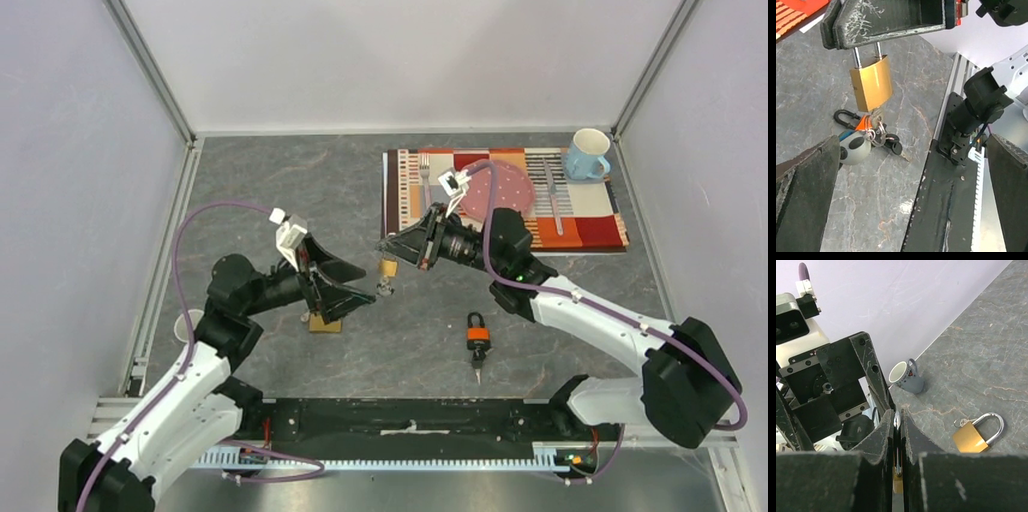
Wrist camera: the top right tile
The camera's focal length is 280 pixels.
(1) distance from fingertips to the brass padlock at (x=872, y=82)?
Solution: 4 cm
